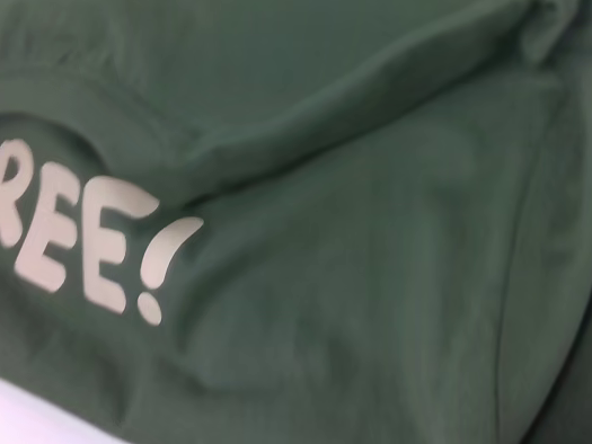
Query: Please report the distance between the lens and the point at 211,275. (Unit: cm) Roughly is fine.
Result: Maybe 26 cm.
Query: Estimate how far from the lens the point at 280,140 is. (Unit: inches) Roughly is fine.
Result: Around 9 in.
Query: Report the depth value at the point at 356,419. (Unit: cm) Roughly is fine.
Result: The depth is 23 cm.
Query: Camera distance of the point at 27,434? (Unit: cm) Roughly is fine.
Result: Somewhere near 29 cm.
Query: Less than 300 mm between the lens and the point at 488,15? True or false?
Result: True.
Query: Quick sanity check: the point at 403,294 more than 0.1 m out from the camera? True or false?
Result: True.
